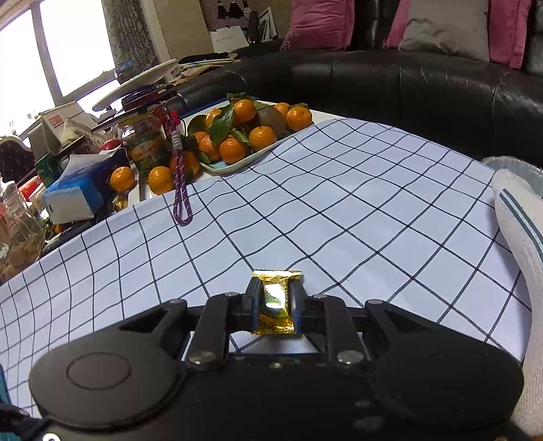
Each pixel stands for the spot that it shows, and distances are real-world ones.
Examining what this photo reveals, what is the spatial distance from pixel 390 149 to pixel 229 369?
1.019 ft

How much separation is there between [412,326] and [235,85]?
3.237ft

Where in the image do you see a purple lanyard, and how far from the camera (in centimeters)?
[182,190], 29.3 centimeters

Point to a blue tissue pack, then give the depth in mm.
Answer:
[75, 193], 263 mm

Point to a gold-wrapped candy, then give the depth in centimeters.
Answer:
[276, 300], 12.8 centimeters

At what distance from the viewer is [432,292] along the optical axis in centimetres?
13.7

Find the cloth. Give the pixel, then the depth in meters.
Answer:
(339, 210), 0.222 meters

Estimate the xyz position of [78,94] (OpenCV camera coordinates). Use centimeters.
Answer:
(-202.5, -129.6, 171.9)

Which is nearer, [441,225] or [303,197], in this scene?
[441,225]

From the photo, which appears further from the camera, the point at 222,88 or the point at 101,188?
the point at 222,88

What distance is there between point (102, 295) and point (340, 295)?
0.740 feet

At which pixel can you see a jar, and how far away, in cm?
(146, 142), 33.7 cm

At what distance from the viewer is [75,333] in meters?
0.169

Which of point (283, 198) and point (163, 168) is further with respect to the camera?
point (163, 168)

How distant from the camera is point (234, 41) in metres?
1.601

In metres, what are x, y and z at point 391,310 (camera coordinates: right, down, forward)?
(0.039, 0.031, 0.078)

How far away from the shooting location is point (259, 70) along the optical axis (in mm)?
896

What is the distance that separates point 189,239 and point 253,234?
0.069 metres

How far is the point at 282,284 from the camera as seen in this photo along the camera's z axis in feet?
0.443

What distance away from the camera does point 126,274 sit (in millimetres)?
220

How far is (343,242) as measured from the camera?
0.631 feet

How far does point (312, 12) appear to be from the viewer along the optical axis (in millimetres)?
1138
